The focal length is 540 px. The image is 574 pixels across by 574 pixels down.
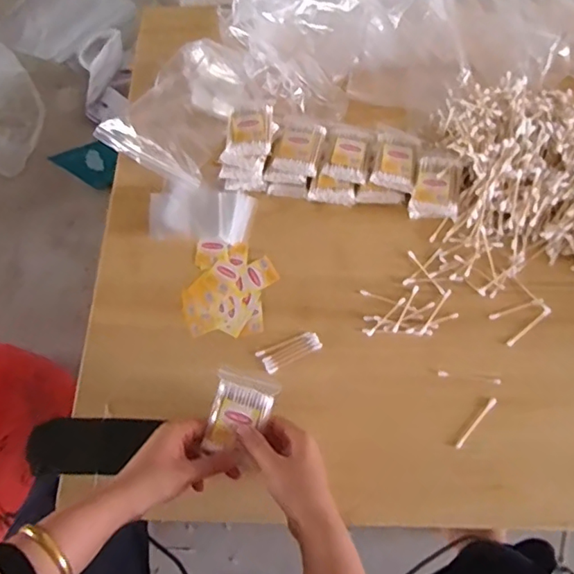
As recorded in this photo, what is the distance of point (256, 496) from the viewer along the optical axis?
22.85 inches

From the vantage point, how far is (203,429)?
56.3 centimetres

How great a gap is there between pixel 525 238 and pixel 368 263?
0.668 feet

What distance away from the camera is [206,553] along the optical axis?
1.042 meters

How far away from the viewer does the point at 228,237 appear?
71.9 centimetres

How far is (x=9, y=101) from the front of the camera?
1.438 meters

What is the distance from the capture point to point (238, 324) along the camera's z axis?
0.674 meters

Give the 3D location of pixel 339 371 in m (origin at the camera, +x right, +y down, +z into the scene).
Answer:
(0.062, 0.100, 0.639)

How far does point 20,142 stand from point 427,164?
125.5 centimetres

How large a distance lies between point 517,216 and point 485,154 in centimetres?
8.7

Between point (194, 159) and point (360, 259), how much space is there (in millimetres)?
266

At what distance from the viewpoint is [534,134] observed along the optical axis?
2.187 feet

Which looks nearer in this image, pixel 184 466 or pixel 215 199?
pixel 184 466

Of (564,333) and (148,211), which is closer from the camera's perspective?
(564,333)

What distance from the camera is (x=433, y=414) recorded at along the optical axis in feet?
2.022

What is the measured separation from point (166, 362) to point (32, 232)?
2.890 ft

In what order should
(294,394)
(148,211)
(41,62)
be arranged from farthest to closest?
(41,62) → (148,211) → (294,394)

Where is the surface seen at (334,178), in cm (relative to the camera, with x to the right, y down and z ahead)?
(6.2, -14.3, 71.0)

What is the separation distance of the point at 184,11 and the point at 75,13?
3.235 feet

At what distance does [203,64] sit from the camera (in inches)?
31.14

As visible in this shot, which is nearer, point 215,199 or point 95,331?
point 95,331

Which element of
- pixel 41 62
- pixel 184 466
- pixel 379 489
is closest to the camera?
pixel 184 466

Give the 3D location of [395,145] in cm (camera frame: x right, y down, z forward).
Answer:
(14.3, -18.7, 71.1)
